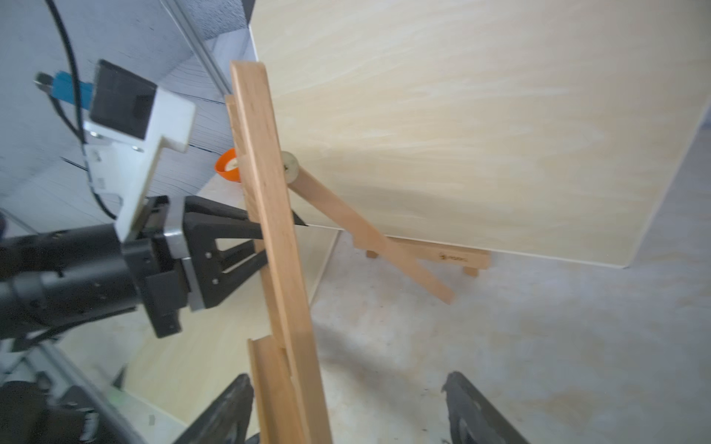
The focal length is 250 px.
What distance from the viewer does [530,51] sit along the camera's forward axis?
0.211 m

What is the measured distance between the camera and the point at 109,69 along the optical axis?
0.131 metres

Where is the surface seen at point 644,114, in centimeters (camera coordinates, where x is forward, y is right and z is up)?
(20.2, 23.8, 9.3)

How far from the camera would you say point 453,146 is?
0.273 metres

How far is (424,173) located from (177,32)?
755mm

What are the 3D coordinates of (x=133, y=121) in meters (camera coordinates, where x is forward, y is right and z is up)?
(0.139, -0.122, 0.060)

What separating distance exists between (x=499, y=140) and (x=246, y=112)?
247mm

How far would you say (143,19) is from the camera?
584 mm

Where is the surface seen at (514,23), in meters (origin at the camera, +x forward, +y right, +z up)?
(0.206, 0.136, 0.165)

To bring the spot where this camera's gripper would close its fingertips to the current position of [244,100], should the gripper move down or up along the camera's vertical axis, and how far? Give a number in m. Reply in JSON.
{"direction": "up", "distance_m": 0.105}

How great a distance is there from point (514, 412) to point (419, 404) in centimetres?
9.6

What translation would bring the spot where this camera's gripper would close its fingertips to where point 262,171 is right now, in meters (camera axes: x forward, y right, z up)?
(0.017, -0.041, 0.078)

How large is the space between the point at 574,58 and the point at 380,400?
363 millimetres

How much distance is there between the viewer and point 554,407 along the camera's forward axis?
0.251 m

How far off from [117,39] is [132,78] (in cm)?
68.0

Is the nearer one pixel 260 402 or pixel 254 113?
pixel 254 113

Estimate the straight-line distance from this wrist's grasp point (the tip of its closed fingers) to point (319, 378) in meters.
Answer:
0.047

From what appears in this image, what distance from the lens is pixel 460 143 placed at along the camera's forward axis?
26.9 centimetres

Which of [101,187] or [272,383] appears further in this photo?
[272,383]

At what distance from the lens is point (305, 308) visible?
0.127 meters

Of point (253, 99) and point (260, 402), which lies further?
point (260, 402)

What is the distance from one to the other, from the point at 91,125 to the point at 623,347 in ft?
1.559

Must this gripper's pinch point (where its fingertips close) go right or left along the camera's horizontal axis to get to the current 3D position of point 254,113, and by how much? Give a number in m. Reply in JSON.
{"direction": "left", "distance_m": 0.043}

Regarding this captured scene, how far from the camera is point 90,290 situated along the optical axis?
0.152 m

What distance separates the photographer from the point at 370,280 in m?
0.390

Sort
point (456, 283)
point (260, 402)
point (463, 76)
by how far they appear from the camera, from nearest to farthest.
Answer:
point (260, 402)
point (463, 76)
point (456, 283)

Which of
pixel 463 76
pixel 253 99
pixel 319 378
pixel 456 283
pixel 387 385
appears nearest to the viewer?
pixel 253 99
